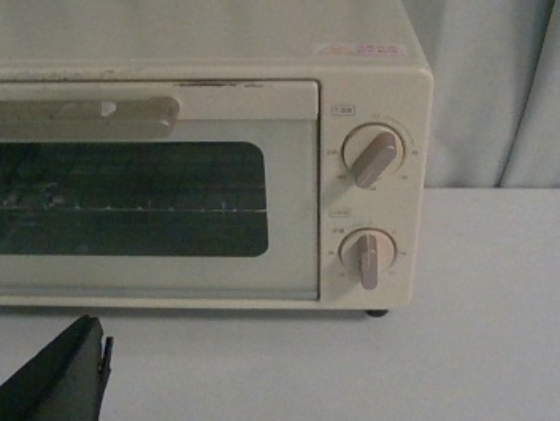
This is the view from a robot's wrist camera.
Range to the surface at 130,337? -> 18.6 in.
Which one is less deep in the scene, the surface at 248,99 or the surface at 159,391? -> The surface at 248,99.
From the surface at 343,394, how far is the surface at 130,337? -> 6.4 in.
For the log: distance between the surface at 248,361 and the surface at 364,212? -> 5.5 in.
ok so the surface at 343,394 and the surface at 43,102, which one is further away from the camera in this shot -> The surface at 343,394.
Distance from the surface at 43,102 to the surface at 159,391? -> 8.0 in.
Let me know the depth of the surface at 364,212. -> 15.7 in.
